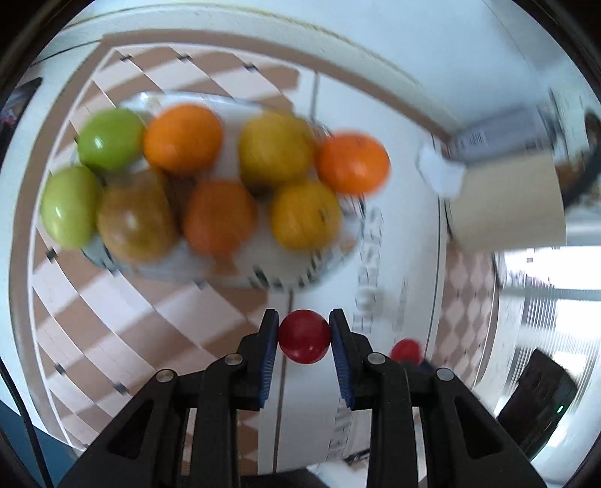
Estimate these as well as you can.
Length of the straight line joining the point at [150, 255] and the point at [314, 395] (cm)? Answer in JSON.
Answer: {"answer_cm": 21.8}
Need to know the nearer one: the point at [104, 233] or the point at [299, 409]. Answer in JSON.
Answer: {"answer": "point at [104, 233]"}
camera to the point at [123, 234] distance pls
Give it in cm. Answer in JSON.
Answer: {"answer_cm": 10.3}
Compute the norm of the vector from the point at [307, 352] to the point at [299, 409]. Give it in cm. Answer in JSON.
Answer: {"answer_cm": 16.5}
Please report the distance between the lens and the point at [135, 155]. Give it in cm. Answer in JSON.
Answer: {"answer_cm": 12.5}
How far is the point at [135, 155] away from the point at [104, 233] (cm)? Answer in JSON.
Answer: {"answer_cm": 6.5}
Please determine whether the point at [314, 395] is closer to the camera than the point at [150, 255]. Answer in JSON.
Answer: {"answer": false}
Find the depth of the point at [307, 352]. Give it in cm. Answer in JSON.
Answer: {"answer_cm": 11.0}
